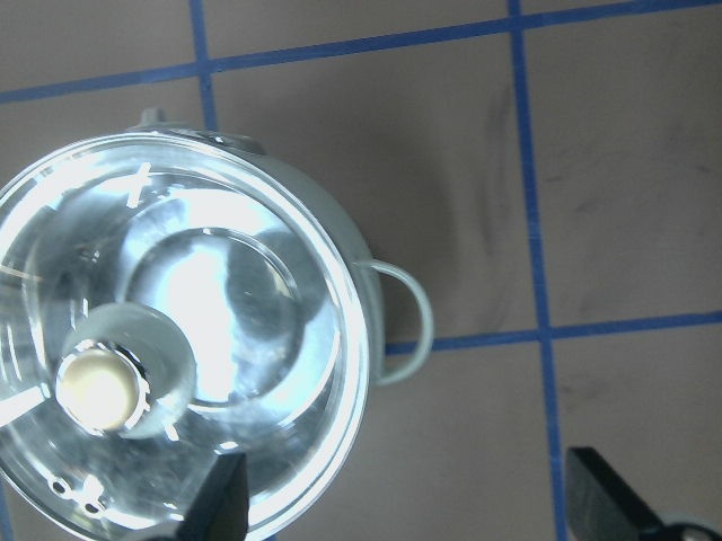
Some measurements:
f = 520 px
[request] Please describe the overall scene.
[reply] A round, pale pot-like appliance with a transparent lid and a looped side handle stands on a brownish surface marked with a grid of blue lines. The lid has a raised knob, and bright reflections are visible across it. Dark gripper fingers appear along the bottom edge of the view.
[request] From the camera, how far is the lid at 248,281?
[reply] 0.377 meters
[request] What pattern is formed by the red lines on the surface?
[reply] The lines are blue and form a grid.
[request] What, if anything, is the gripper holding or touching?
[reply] It does not appear to be holding anything.
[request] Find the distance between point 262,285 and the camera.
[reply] 0.378 meters
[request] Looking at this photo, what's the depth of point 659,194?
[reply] 0.395 meters
